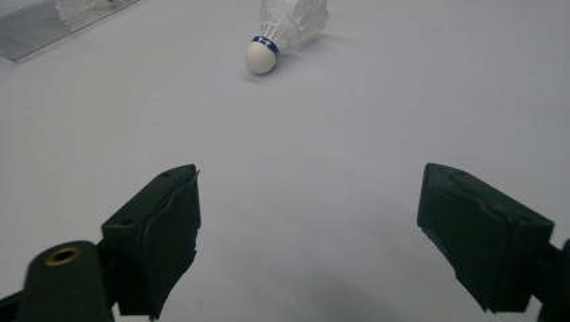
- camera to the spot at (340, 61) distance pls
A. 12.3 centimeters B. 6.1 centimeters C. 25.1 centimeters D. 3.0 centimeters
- C
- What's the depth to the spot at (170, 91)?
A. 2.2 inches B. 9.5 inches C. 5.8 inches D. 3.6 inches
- B
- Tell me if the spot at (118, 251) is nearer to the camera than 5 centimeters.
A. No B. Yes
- A
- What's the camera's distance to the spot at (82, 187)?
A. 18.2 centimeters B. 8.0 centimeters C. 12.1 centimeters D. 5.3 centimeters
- A
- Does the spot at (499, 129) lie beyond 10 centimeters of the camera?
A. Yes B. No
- A
